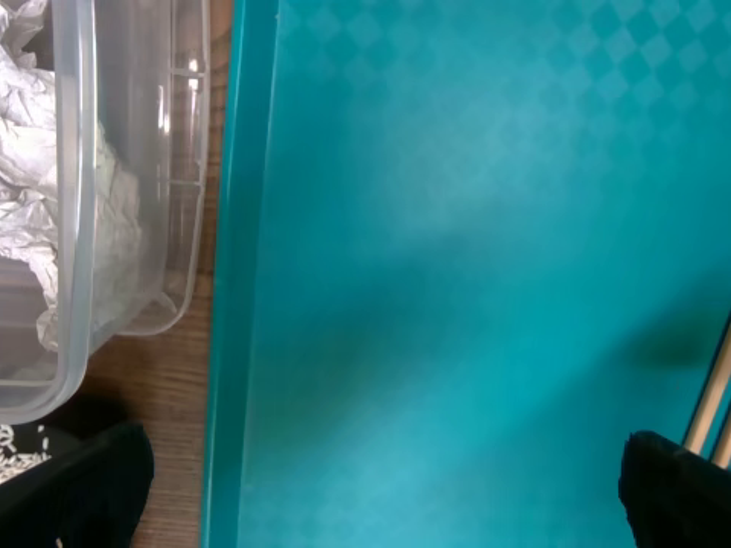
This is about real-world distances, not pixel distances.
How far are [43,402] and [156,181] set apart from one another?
0.366 feet

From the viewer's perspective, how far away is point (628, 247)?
0.236m

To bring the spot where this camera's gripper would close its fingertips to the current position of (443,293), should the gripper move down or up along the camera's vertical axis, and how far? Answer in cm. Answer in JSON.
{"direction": "up", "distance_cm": 2.5}

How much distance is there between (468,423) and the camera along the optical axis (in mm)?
253

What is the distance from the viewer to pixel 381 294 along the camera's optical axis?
23.9 cm

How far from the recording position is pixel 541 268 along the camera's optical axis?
0.780 ft

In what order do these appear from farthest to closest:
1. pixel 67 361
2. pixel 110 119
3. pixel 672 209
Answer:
pixel 672 209 > pixel 110 119 > pixel 67 361

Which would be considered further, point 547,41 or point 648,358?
point 648,358

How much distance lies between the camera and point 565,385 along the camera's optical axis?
25.0 centimetres

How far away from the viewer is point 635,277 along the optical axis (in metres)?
0.239

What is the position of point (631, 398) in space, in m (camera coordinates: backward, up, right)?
(-0.251, -0.065, 0.139)

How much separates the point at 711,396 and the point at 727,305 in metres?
0.049

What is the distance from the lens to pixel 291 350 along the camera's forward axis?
9.61 inches

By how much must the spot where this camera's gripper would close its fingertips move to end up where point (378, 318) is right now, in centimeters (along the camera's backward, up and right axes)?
(-14.7, 1.2, 0.3)

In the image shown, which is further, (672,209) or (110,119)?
(672,209)

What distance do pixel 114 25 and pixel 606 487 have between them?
32.2 cm

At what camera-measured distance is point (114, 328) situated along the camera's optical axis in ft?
0.656

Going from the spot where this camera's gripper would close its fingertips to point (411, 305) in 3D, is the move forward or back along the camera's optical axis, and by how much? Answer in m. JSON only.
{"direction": "forward", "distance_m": 0.145}

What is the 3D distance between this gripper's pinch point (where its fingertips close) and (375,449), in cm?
17.0

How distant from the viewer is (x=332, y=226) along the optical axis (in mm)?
233

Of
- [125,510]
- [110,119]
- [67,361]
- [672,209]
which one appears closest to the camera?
[125,510]

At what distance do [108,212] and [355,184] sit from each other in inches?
4.05

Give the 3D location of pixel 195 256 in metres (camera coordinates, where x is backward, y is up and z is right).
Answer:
(-0.233, 0.008, -0.079)

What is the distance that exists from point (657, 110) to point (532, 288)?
0.101 metres

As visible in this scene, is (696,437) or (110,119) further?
(696,437)

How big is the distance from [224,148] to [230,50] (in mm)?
39

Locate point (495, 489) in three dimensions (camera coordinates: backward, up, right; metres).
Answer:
(-0.261, -0.115, 0.070)
